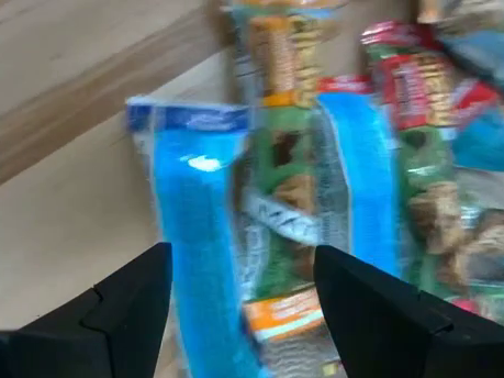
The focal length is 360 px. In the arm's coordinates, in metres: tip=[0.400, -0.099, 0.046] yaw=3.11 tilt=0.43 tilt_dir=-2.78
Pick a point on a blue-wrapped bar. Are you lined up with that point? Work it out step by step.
Blue-wrapped bar: pixel (199, 274)
Where the gripper would land: (222, 243)
Offset right in the image ≈ -0.009 m
Offset up in the image ≈ -0.011 m
Image right, in the arm's axes = (cos(yaw), sin(yaw)) = (cos(3.11), sin(3.11)) = (-1.000, 0.032)
Image up, in the arm's axes = (-sin(yaw), cos(yaw)) = (-0.032, -1.000)
Move = offset right × image right + offset up × image up = -0.009 × (-1.000, 0.032) + (-0.011) × (-0.032, -1.000) = (0.009, 0.011) m
New position = tip + move = (0.400, -0.099) + (0.009, 0.011) = (0.409, -0.088) m
Length of the move = √(0.009² + 0.011²) = 0.014 m
Lined up (within 0.02 m)? 0.014 < 0.02, so yes
